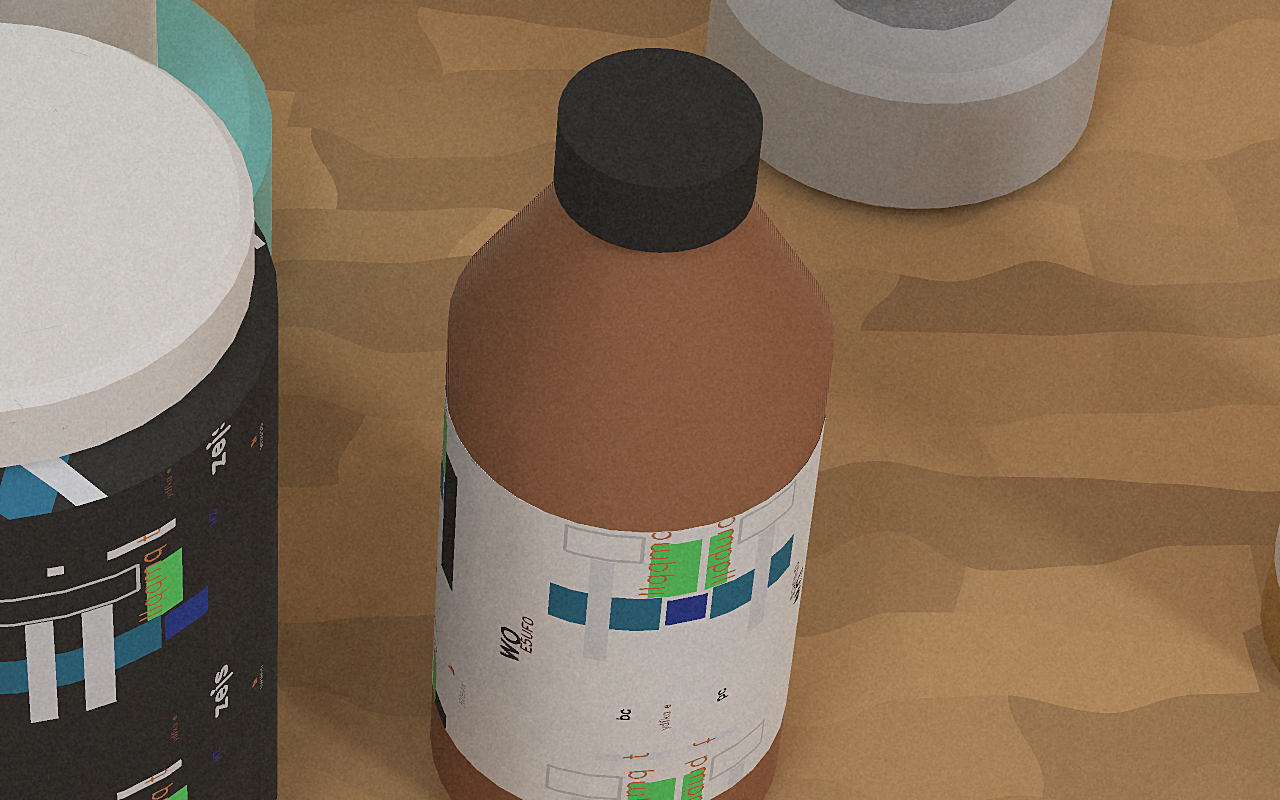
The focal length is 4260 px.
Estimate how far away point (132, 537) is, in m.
0.601
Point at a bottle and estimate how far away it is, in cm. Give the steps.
Pixel: (628, 459)
Endpoints: (443, 418), (822, 435)
Size in pixels = sqrt((822 - 443)**2 + (435 - 418)**2) = 379 px
Physical size ~ 5.8 cm
Distance from the camera = focal length * physical size / size in pixels = 4260 * 5.8 / 379 = 65.2 cm
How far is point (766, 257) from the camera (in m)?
0.634
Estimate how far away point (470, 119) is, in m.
0.826
